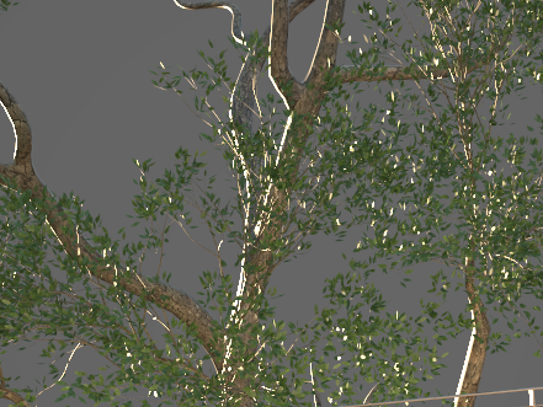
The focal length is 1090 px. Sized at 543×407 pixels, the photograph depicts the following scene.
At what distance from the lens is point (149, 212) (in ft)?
27.4

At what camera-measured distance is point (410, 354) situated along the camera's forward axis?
326 inches

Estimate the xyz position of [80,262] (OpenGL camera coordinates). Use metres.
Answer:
(-1.34, -0.43, -8.13)

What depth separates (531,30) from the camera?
869cm

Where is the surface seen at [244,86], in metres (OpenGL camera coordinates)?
(-0.34, 1.59, -15.35)

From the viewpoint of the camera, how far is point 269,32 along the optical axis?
51.4 ft

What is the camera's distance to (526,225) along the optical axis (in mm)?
8663

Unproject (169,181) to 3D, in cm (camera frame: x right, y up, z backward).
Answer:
(-78, 16, -882)

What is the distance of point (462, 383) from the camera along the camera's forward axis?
34.2 ft

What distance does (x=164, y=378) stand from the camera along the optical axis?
23.2 feet

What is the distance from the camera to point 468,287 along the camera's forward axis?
984cm

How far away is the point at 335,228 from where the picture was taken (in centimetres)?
915
